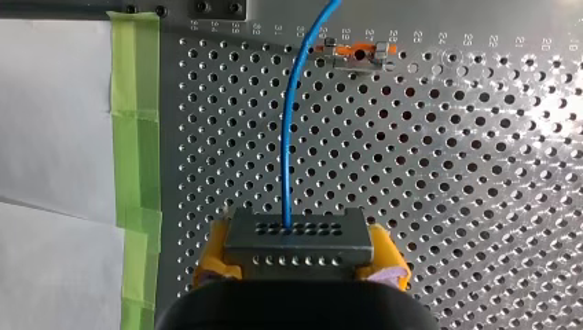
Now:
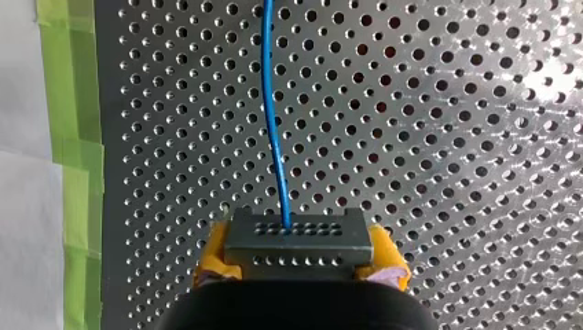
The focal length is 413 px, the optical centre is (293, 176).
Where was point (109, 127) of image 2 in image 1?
[167, 197]
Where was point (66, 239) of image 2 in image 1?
[124, 293]
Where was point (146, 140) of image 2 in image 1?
[198, 208]
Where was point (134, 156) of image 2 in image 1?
[187, 221]
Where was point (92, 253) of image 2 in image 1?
[147, 304]
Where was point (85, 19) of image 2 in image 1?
[151, 111]
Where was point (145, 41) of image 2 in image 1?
[200, 129]
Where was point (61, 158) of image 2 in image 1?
[124, 223]
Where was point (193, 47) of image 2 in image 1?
[240, 133]
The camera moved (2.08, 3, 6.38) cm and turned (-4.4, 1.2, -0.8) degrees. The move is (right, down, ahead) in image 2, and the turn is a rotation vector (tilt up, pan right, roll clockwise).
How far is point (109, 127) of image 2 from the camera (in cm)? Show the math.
Match in image 1: (167, 197)
Lens distortion: small
Corrected for the turn = (167, 197) rotated by (4.4, -1.2, 0.8) degrees = (158, 163)
Shift in x = 158 - 109 = 49 px
Pixels from centre = 158 - 293 = -135 px
Depth = (focal length × move right - pixels from centre × move ahead) / shift = (413 × 2.08 - (-135) × 6.38) / 49 = (859.04 - (-861.3)) / 49 = 1720.34 / 49 = 35.1 cm
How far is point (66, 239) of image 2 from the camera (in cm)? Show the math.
Match in image 1: (124, 293)
Lens distortion: small
Corrected for the turn = (124, 293) rotated by (4.4, -1.2, 0.8) degrees = (116, 258)
Shift in x = 116 - 66 = 50 px
Pixels from centre = 116 - 293 = -177 px
Depth = (focal length × move right - pixels from centre × move ahead) / shift = (413 × 2.08 - (-177) × 6.38) / 50 = (859.04 - (-1129.26)) / 50 = 1988.3 / 50 = 39.8 cm
